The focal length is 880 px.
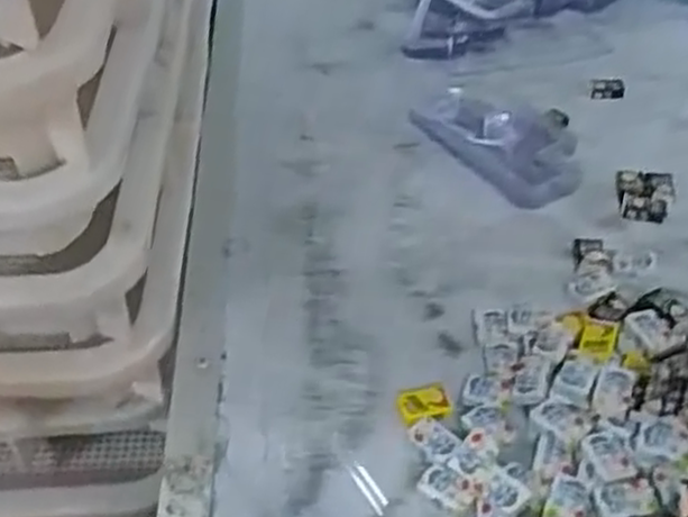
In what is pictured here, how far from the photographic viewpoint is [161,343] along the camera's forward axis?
0.513 metres

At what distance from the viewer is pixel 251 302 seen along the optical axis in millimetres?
513

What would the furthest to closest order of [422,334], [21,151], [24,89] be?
[422,334], [21,151], [24,89]

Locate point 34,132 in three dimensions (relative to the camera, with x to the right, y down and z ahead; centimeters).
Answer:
(-13.5, -5.5, 38.3)

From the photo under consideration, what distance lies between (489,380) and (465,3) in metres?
0.404

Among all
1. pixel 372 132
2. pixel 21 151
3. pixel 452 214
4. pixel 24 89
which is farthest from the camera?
pixel 372 132

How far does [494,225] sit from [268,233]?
0.147 m

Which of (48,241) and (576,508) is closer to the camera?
(576,508)

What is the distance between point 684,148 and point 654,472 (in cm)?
29.3

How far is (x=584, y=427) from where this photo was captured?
0.419 m

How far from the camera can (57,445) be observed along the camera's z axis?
0.629m

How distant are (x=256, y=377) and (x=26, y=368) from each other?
0.423 feet

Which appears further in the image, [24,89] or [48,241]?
[48,241]

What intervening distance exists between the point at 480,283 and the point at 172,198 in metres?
0.213

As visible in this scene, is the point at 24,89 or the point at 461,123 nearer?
the point at 24,89

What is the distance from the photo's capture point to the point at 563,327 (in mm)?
472

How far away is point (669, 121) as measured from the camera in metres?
0.644

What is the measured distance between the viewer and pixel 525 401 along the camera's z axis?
0.437m

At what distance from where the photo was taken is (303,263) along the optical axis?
544 millimetres

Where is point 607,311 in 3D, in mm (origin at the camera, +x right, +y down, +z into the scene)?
(147, 30, 488)

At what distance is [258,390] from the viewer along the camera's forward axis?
47.0 cm

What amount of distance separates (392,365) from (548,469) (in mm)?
104

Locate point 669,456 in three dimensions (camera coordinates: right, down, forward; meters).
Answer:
(0.148, 0.090, 0.398)
